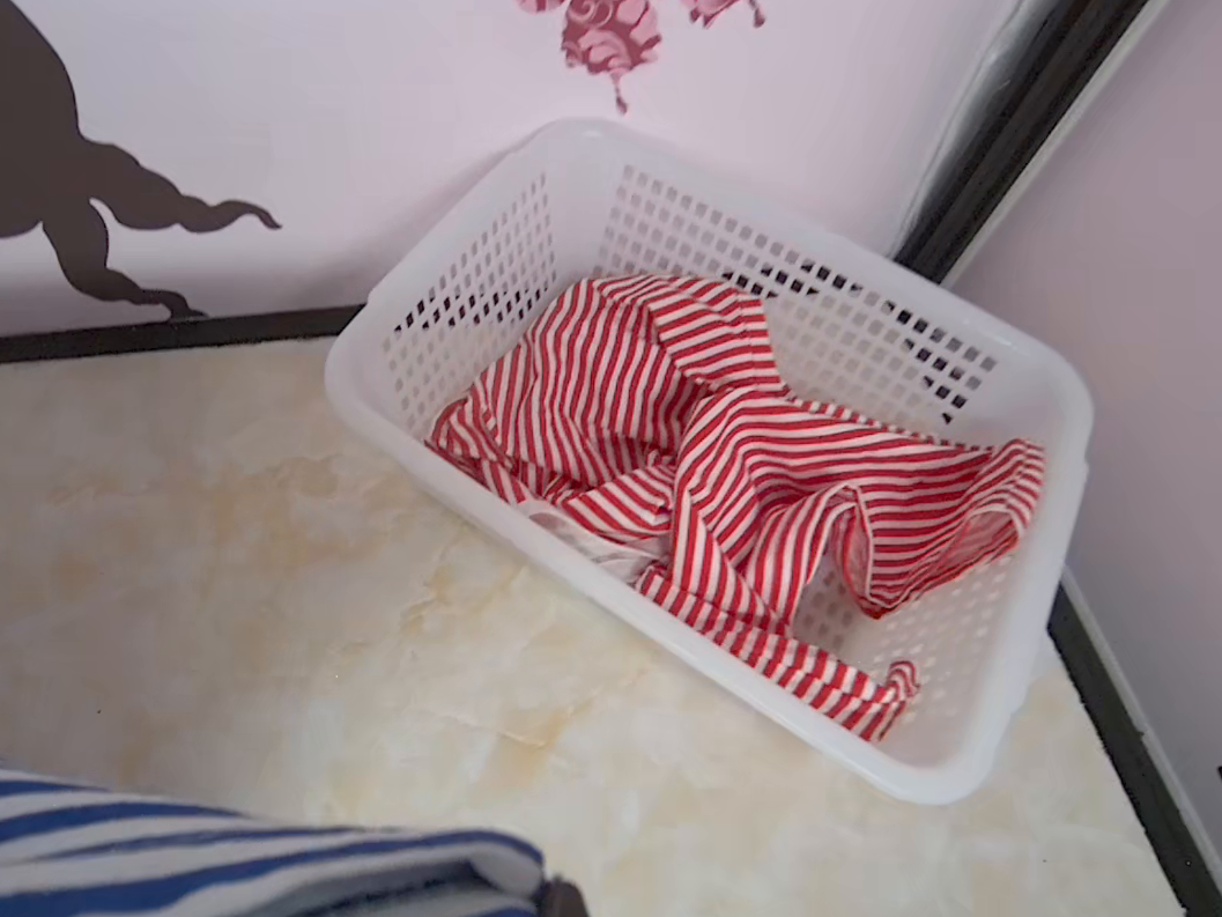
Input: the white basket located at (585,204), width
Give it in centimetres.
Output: 36.3 centimetres
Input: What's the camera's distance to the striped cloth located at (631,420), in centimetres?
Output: 49.3 centimetres
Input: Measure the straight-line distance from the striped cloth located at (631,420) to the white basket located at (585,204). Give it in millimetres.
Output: 146 millimetres
